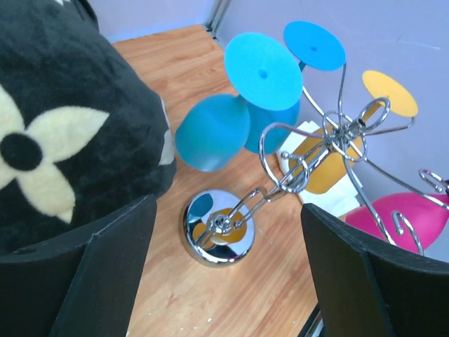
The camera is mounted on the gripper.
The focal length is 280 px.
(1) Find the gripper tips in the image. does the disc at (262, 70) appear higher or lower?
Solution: higher
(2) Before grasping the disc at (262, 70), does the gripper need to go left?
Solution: no
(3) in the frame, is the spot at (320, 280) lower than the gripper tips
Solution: yes
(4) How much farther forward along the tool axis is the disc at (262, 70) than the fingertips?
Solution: 0.13 m
